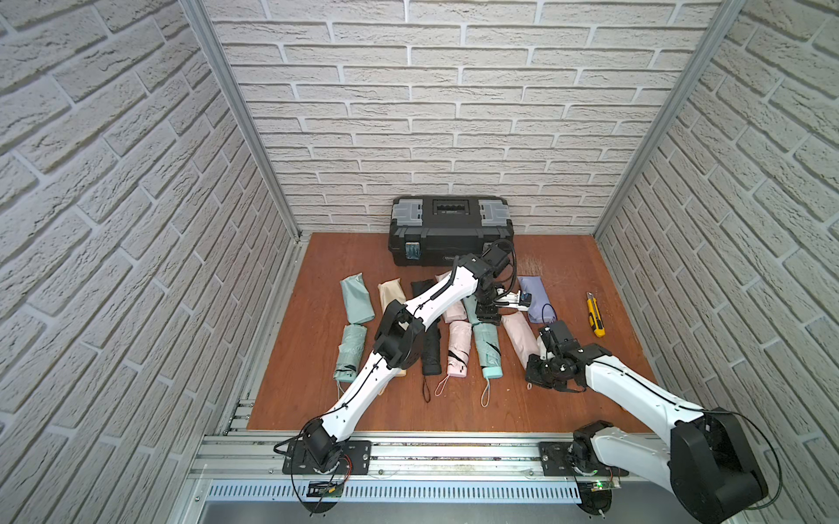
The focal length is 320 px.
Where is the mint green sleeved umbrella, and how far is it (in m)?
(487, 348), 0.903 m
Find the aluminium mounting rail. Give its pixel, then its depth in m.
(393, 459), 0.767 m
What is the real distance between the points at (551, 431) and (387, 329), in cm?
51.3
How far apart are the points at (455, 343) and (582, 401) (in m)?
0.370
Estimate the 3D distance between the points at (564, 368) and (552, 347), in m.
0.081
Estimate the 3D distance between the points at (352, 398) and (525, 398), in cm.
46.9
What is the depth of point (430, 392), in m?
0.853
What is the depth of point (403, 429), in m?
0.800
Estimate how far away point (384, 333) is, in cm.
66.6
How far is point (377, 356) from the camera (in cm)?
66.2
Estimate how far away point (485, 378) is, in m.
0.867
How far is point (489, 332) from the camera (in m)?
0.928
